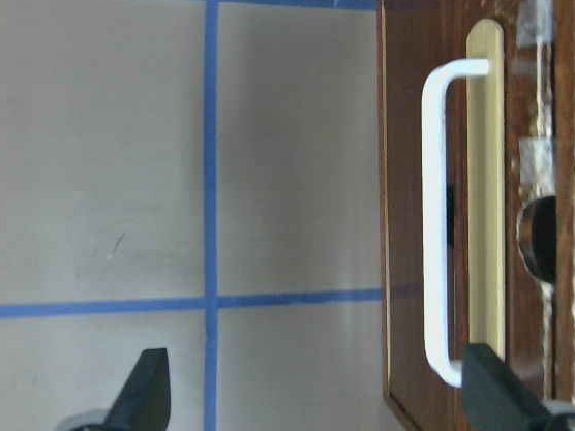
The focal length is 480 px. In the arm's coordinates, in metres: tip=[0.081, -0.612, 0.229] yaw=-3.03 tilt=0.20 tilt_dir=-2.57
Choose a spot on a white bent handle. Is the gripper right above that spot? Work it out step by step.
White bent handle: pixel (433, 95)
Spot straight below the gripper: (240, 249)
Offset right in the image ≈ 0.086 m
Offset up in the image ≈ 0.100 m
Image right, in the arm's axes = (cos(yaw), sin(yaw)) = (cos(-3.03), sin(-3.03)) = (-0.994, -0.111)
Image up, in the arm's axes = (-sin(yaw), cos(yaw)) = (0.111, -0.994)
Move = offset right * image right + offset up * image up = 0.086 * (-0.994, -0.111) + 0.100 * (0.111, -0.994) = (-0.074, -0.109) m
Target = tip + move = (0.081, -0.612) + (-0.074, -0.109) = (0.007, -0.721) m
Distance to move = sqrt((-0.074)^2 + (-0.109)^2) = 0.132 m
Lined up (within 0.02 m)? 0.132 >= 0.02, so no
